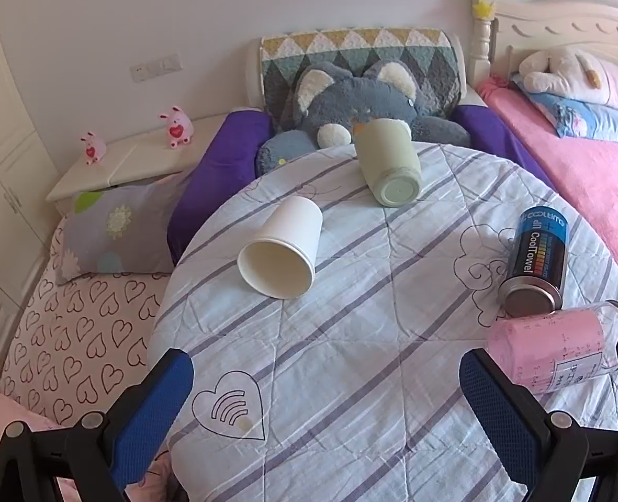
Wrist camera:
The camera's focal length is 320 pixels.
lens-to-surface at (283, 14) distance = 96.9 centimetres.
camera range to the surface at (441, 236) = 34.7 centimetres.
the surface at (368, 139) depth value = 39.2 centimetres.
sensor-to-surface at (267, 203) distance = 42.5 centimetres.
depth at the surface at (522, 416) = 6.4 centimetres.
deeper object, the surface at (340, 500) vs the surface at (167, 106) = The surface at (167, 106).
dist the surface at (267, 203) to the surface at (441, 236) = 22.5 centimetres.
